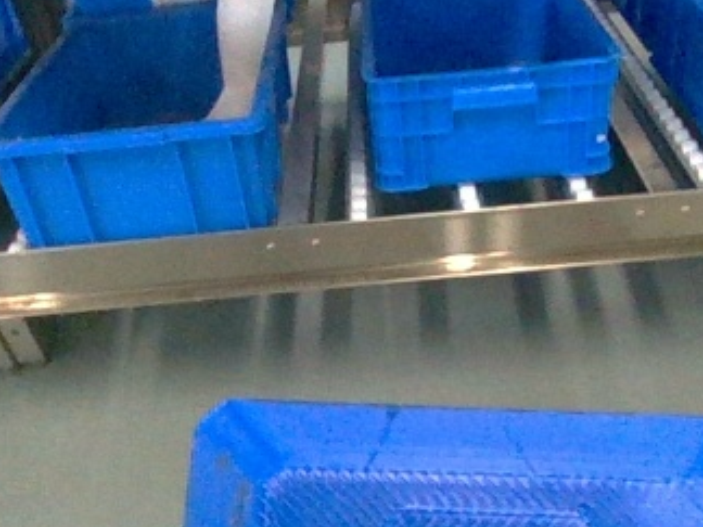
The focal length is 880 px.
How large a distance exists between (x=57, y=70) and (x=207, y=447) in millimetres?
1393

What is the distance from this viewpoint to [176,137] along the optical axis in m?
1.054

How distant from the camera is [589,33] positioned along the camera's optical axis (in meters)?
1.237

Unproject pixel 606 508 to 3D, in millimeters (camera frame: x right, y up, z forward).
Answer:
(19, -18, 64)

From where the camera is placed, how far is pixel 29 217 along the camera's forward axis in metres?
1.143

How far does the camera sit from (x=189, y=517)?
0.068 meters

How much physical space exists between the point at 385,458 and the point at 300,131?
1.340 m

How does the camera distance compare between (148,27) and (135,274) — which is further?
(148,27)

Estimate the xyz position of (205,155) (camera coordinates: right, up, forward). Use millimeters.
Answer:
(-179, 132, 1087)

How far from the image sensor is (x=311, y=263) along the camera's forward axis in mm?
1163

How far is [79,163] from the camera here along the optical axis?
3.598 ft

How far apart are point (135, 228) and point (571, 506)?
44.77 inches

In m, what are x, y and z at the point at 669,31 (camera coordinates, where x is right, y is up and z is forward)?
(0.502, 0.366, 1.395)

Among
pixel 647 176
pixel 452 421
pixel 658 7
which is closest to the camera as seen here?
pixel 452 421

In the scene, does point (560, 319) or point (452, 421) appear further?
point (560, 319)

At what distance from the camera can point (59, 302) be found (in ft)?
3.965

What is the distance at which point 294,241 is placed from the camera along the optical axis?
1.144m

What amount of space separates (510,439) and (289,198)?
114.4 cm

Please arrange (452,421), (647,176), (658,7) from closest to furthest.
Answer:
(452,421)
(647,176)
(658,7)

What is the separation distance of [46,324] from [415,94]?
815 millimetres

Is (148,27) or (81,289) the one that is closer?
(81,289)

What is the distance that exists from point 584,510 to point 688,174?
4.088ft

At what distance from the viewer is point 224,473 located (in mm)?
67
